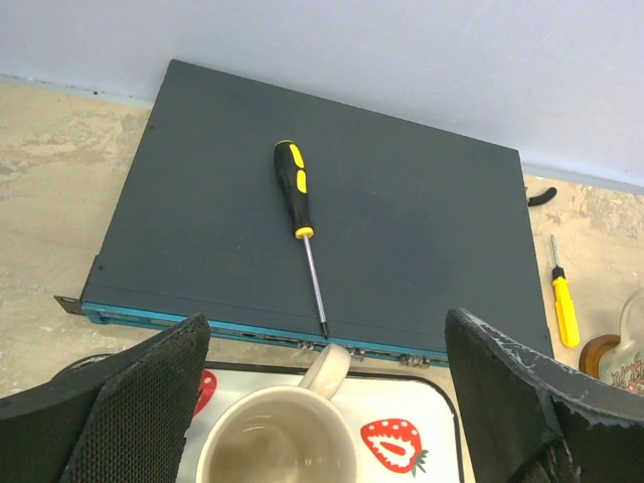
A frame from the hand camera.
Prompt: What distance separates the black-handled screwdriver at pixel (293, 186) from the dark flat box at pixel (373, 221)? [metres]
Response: Approx. 0.092 metres.

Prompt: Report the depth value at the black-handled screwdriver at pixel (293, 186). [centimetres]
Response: Approx. 42.0 centimetres.

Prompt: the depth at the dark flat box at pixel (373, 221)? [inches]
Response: Approx. 17.7 inches.

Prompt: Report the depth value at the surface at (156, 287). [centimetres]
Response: Approx. 36.9 centimetres.

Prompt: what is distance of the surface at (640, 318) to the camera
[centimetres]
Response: Approx. 50.0 centimetres.

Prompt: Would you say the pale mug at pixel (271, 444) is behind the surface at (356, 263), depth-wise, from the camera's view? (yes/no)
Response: No.

